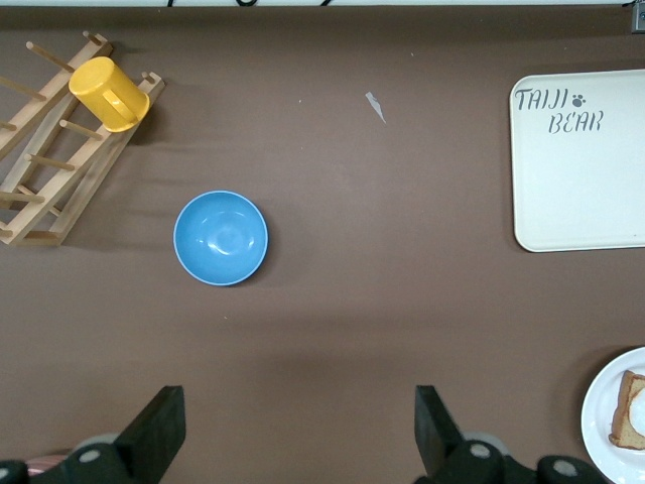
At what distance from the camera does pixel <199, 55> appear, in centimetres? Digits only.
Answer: 59.1
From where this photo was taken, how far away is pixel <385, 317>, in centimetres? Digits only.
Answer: 59.3
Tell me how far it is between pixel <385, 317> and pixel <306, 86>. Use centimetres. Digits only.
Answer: 36.9
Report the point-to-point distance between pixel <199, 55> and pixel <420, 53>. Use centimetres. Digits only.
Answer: 33.6
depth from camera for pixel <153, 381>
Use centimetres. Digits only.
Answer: 60.5
